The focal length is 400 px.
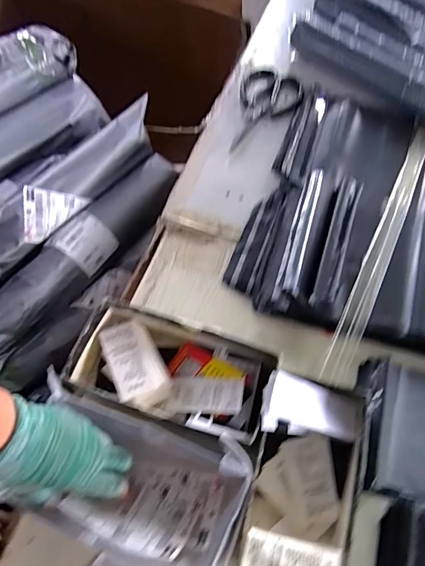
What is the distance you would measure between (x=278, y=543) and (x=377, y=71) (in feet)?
2.367

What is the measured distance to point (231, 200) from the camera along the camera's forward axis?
628mm

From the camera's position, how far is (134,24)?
1.318 meters

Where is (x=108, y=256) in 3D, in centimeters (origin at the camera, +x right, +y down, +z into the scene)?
(-15.4, -3.1, 67.0)

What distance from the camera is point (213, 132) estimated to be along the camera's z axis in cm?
70.1

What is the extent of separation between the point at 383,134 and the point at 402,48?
0.161 meters

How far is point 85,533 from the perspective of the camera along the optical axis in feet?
1.167

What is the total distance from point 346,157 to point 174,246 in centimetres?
29.4

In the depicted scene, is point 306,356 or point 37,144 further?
point 37,144

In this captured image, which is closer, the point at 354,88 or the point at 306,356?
the point at 306,356

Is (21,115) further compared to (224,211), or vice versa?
(21,115)

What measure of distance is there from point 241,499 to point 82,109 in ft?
2.280

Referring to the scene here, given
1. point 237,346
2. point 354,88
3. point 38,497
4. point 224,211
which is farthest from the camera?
point 354,88

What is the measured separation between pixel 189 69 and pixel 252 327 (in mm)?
1089

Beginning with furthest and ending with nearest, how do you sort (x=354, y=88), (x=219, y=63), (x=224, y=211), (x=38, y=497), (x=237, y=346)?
(x=219, y=63)
(x=354, y=88)
(x=224, y=211)
(x=237, y=346)
(x=38, y=497)

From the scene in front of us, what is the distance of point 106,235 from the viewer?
0.674 meters

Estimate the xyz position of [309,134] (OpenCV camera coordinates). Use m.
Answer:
(0.161, -0.224, 0.687)

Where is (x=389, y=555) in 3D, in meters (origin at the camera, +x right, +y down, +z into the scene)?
(0.181, 0.279, 0.342)

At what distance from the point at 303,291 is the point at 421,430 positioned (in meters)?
0.218

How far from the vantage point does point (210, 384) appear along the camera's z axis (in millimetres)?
447

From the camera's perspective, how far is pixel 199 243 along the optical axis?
1.947ft

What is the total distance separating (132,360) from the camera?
1.500 feet

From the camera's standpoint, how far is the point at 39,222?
625mm
